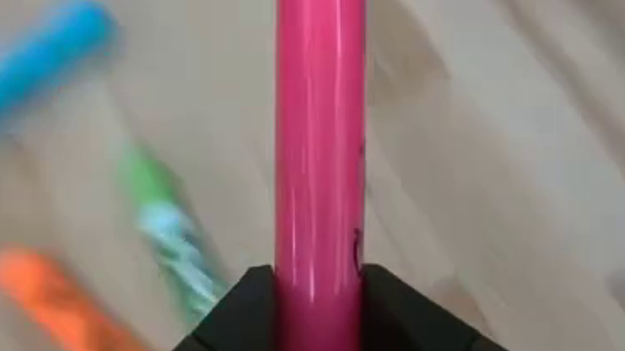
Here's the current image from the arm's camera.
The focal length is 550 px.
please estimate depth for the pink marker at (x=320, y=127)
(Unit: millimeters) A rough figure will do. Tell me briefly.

The camera is 94 millimetres from the pink marker at (x=320, y=127).

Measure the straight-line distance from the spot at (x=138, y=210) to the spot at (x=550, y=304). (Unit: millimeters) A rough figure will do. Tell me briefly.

That's roughly 160 millimetres.

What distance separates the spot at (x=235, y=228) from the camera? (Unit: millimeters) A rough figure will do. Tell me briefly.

Roughly 220 millimetres from the viewpoint.

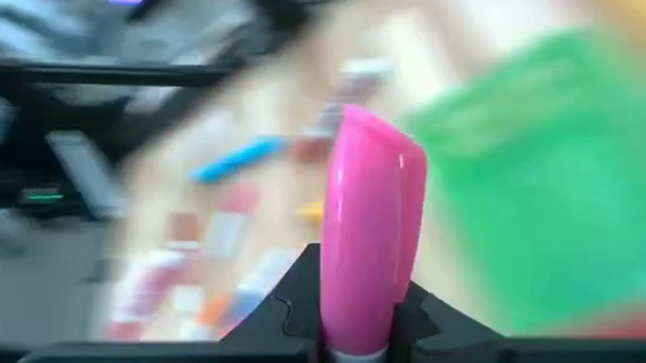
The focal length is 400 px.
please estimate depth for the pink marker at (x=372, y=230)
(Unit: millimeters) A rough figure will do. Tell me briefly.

The camera is 64 millimetres from the pink marker at (x=372, y=230).

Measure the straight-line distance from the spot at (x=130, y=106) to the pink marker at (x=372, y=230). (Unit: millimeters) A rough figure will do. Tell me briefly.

That's roughly 674 millimetres.

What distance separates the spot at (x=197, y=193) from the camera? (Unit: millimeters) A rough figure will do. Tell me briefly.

Roughly 483 millimetres from the viewpoint.

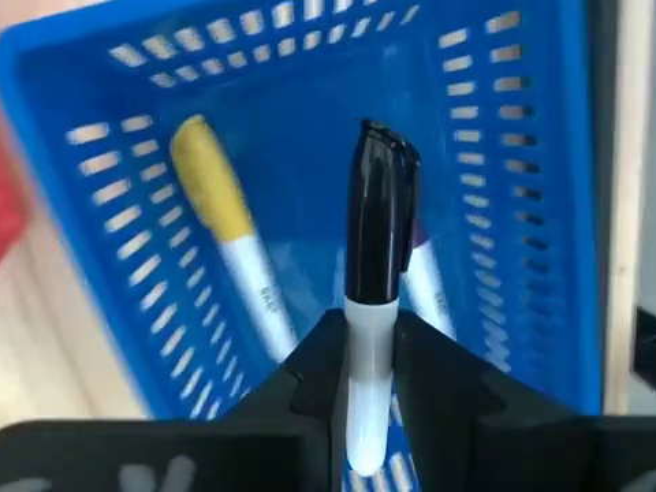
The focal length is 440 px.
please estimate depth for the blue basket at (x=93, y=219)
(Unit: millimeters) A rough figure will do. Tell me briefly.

The camera is 99 millimetres from the blue basket at (x=93, y=219).

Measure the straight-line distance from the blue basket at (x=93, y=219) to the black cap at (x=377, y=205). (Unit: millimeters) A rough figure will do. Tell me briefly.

That's roughly 63 millimetres.

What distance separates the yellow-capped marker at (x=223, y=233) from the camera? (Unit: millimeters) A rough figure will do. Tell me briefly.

Roughly 143 millimetres from the viewpoint.

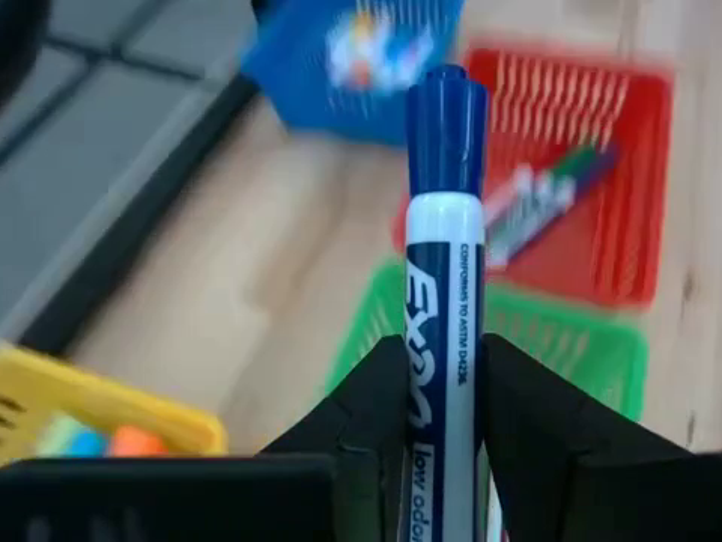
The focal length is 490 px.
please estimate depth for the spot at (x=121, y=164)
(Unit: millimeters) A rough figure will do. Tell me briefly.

The camera is 1620 millimetres from the spot at (x=121, y=164).

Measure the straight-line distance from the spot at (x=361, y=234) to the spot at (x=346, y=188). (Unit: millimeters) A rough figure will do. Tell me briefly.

That's roughly 37 millimetres.

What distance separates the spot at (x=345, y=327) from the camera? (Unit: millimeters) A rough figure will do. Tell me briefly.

Roughly 263 millimetres from the viewpoint.

